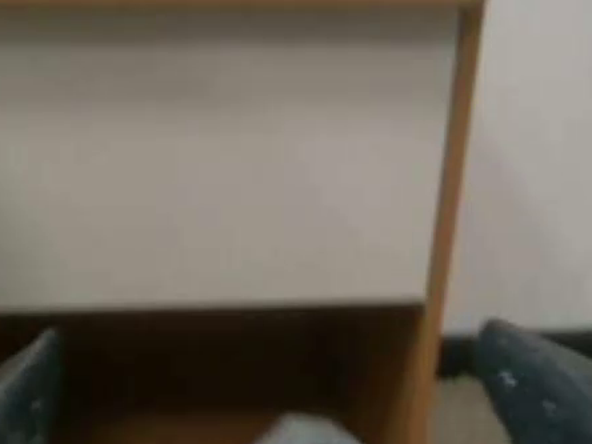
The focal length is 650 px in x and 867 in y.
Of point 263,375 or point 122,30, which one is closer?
point 122,30

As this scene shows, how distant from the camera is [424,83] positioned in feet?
1.338

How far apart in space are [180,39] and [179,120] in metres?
0.036

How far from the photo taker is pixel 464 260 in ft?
2.817

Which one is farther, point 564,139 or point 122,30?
point 564,139

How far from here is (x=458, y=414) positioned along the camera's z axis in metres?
0.827

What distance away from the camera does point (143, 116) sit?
387 mm

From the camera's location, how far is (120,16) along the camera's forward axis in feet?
1.197

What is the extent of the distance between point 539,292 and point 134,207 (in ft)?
2.139

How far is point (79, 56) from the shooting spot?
0.369 m

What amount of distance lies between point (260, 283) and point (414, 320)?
0.120 m

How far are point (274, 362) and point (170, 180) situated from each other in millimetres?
374

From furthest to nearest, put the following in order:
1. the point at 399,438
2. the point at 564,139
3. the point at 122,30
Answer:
the point at 564,139 > the point at 399,438 > the point at 122,30

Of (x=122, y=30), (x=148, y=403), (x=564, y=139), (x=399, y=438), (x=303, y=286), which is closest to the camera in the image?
(x=122, y=30)

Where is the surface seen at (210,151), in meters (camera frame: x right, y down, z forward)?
(-0.053, -0.032, 0.401)

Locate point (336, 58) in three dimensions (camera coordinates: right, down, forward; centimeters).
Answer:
(2.3, -7.1, 39.4)

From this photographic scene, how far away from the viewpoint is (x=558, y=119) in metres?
0.821

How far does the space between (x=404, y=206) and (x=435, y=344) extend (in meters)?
0.087

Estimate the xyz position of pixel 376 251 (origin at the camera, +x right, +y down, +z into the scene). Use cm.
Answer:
(5.3, 1.6, 44.1)

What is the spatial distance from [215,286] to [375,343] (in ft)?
0.648

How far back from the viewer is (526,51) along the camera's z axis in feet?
2.569

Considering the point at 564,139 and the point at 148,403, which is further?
the point at 564,139

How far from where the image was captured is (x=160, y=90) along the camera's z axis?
1.257 ft
